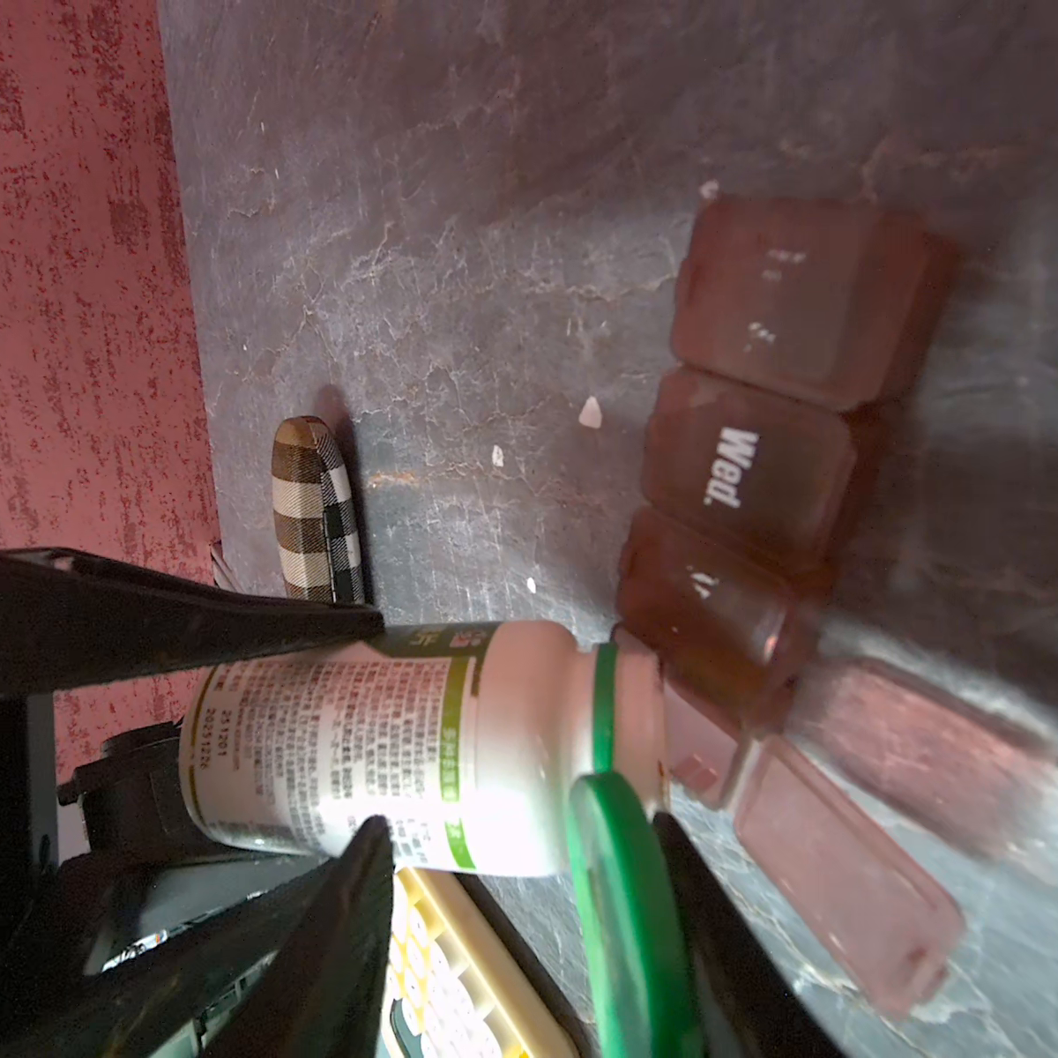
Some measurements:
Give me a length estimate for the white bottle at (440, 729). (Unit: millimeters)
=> 102 millimeters
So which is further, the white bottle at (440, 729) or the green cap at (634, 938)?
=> the white bottle
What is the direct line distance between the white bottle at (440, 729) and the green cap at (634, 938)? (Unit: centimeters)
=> 5.4 centimeters
